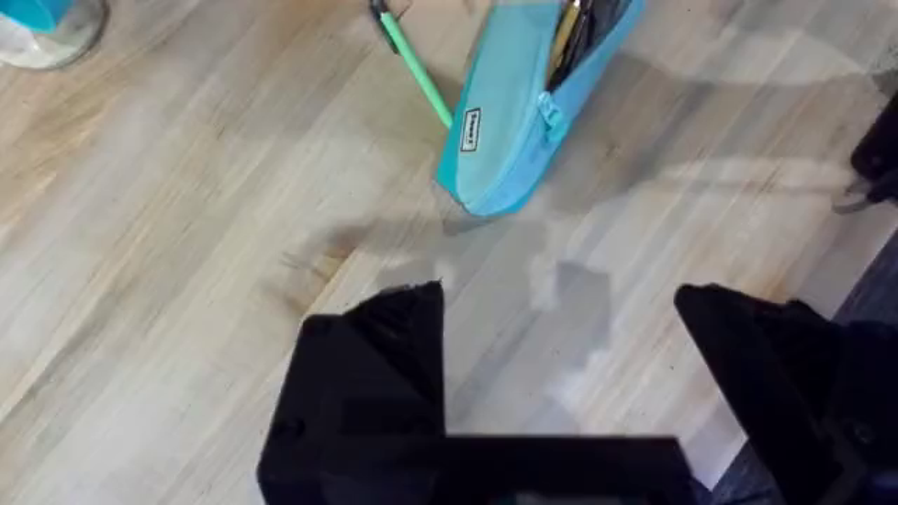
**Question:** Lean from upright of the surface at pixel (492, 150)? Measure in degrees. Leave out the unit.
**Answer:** 36

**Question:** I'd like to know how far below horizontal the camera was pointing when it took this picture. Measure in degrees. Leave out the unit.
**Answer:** 86

